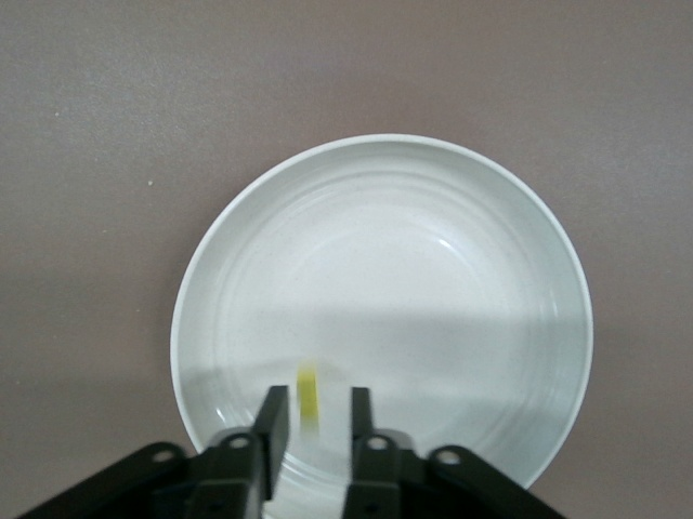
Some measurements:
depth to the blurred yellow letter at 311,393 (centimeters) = 21
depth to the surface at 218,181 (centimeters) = 21
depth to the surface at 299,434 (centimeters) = 22
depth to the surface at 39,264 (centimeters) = 20
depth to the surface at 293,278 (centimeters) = 21
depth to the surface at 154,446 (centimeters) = 11
